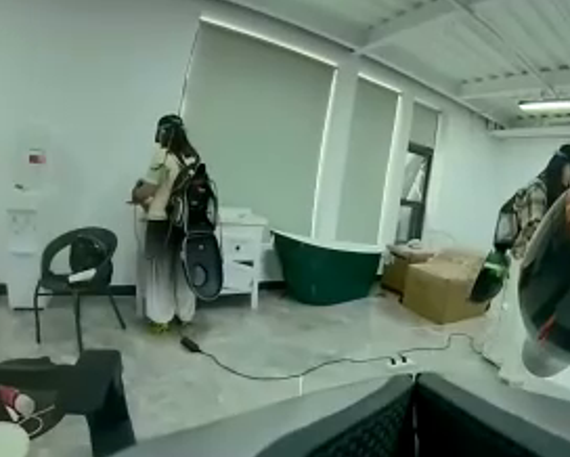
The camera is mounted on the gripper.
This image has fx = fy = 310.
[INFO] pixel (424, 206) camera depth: 4.25 meters
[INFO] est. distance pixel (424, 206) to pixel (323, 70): 2.35 meters
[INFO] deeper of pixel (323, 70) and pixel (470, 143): Pixel (470, 143)
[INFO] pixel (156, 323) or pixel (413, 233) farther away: Pixel (413, 233)
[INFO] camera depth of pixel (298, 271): 2.94 meters
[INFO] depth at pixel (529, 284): 0.13 meters
